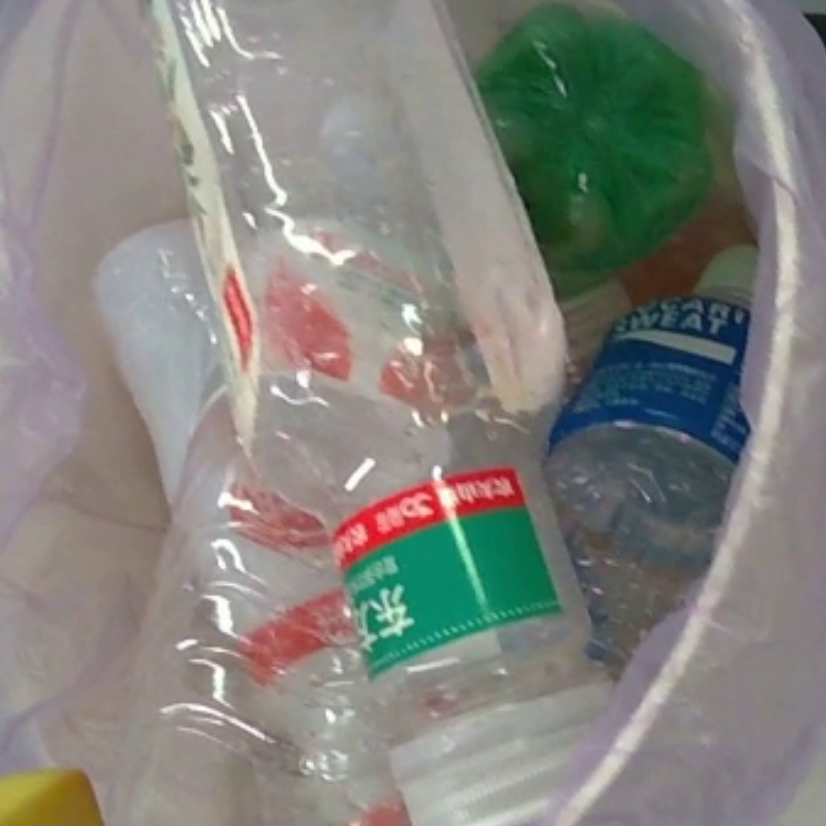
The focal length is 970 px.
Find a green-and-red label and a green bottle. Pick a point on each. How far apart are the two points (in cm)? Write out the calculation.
Green-and-red label: at (444, 560), depth ≈ 16.0 cm
Green bottle: at (596, 109), depth ≈ 21.4 cm
Offset across the image ≈ 9.9 cm
Depth offset = 21.4 − 16.0 = 5.4 cm
Distance = √(offset across the image² + depth offset²) = √(9.9² + 5.4²) = 11.3 cm
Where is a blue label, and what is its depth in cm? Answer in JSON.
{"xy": [667, 366], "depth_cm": 23.4}
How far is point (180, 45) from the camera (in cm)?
18.1
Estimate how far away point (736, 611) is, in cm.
13.4
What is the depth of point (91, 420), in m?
0.325
